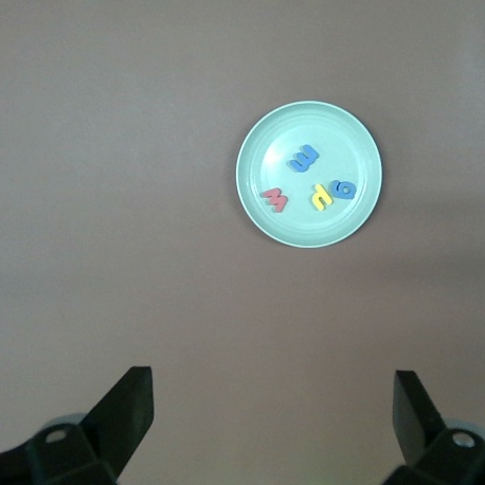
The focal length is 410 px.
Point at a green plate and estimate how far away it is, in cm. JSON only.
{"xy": [265, 221], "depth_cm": 58.4}
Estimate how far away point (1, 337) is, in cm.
63.6
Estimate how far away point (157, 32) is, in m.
0.557
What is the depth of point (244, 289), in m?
0.618
